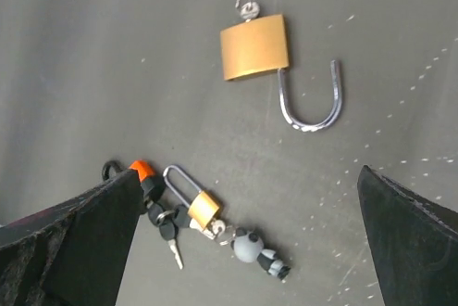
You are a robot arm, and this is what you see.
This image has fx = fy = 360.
Moving the center of a region of interest from the large brass padlock at column 255, row 46 over to the tiny thin silver metal key at column 176, row 251, is the horizontal move to the right or left?
left

Would at least one of these be false in the camera view: 'the tiny thin silver metal key at column 176, row 251 is left of the gripper', 'the gripper is right of the tiny thin silver metal key at column 176, row 251'?
no

If pixel rows were numbered from the bottom of the photo upward, which of the large brass padlock at column 255, row 46 or the small grey round charm at column 253, row 250 would sit on a lower-numbered row?
the small grey round charm

